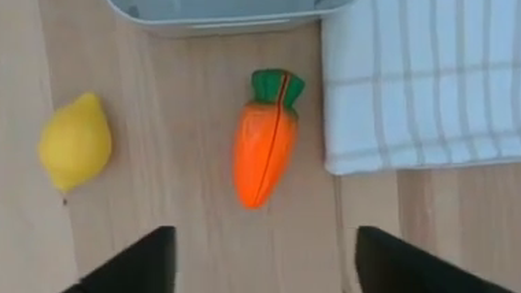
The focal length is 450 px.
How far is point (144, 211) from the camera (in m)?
0.307
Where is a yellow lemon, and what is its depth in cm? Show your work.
Position in the image: (76, 138)
Opposite edges: (41, 162), (108, 125)
Size in pixels = sqrt((108 - 41)**2 + (162 - 125)**2) = 77 px
Physical size ~ 4.5 cm
Depth = focal length * physical size / size in pixels = 450 * 4.5 / 77 = 26.3 cm
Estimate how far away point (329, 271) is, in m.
0.321
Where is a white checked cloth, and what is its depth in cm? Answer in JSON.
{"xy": [492, 47], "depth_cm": 30.0}
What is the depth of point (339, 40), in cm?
28.2
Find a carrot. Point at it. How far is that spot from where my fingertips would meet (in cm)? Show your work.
Where the fingertips would meet: pixel (271, 250), depth ~ 11.0 cm
Carrot: pixel (268, 122), depth ~ 27.1 cm
Ahead = object depth - fingertip depth = 27.1 - 11.0 = 16.1 cm
Right of the fingertips ~ 1.3 cm
Down from the fingertips ~ -5.0 cm
Straight-line distance = sqrt(ahead**2 + right**2 + down**2) = sqrt(16.1**2 + 1.3**2 + (-5.0)**2) = 16.9 cm
